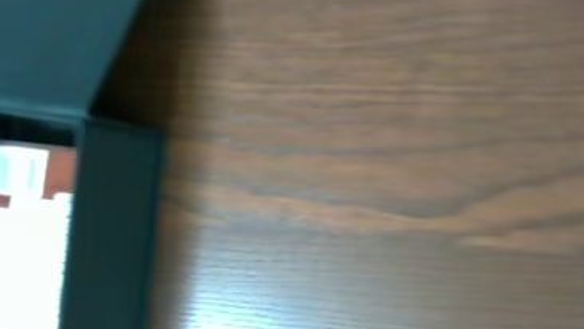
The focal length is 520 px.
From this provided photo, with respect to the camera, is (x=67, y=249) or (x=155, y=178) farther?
(x=155, y=178)

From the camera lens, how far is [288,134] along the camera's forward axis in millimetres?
313

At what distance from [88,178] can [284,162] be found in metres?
0.109

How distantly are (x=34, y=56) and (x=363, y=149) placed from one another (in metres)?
0.182

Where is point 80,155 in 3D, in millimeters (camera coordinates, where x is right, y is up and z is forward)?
(-101, 4, 256)

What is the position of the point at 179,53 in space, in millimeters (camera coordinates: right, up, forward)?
(-69, 69, 333)

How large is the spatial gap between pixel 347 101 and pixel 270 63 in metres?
0.053

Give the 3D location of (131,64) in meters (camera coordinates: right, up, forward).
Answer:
(-0.101, 0.063, 0.341)

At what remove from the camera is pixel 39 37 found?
28.6 centimetres

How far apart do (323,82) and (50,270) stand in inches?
7.80

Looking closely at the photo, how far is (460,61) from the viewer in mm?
290

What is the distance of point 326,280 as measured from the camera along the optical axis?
0.304 metres

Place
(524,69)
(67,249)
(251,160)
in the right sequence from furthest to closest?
(251,160) → (524,69) → (67,249)

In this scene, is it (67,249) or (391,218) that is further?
(391,218)

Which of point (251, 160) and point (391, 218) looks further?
point (251, 160)

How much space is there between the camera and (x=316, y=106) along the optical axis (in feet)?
1.015

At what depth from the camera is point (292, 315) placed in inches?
12.14

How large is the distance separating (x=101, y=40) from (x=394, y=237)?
190 mm

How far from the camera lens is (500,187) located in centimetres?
28.2

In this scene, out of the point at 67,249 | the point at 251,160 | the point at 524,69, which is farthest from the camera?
the point at 251,160

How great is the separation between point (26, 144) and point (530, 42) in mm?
301

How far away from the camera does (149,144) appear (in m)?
0.314

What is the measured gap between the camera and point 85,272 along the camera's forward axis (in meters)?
0.272
